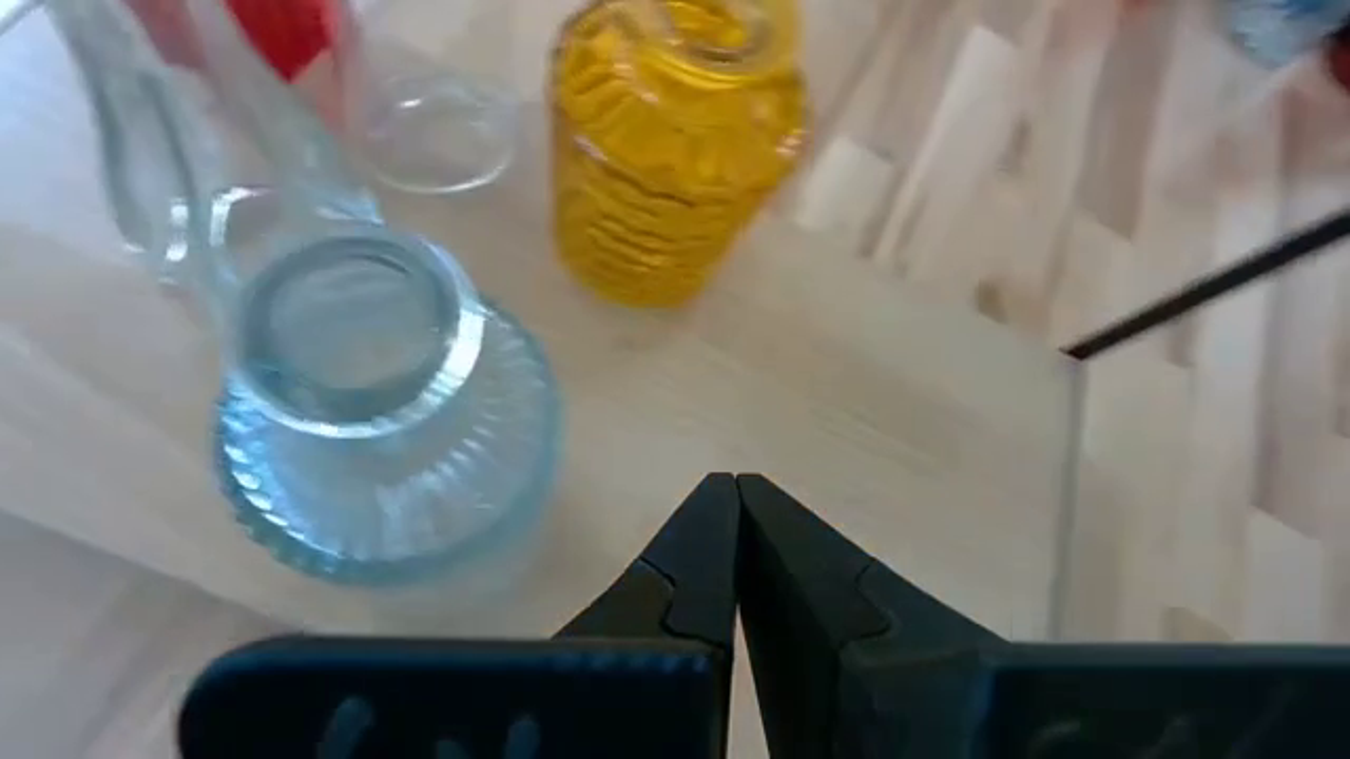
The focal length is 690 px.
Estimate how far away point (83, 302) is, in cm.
19.6
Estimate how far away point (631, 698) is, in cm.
3.5
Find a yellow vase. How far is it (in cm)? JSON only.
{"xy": [682, 112], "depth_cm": 16.3}
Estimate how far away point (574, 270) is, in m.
0.237
